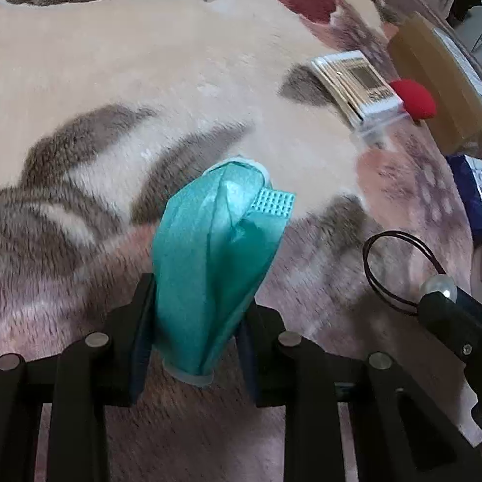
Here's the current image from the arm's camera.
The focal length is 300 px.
For the slowest grab of the red pompom, should the gripper parked at the right or left edge of the picture be used? Left
Which sits closer to the frame's left border: the teal face mask or the red pompom? The teal face mask
If they were exactly equal in size, which would fill more of the frame: the red pompom or the teal face mask? The teal face mask
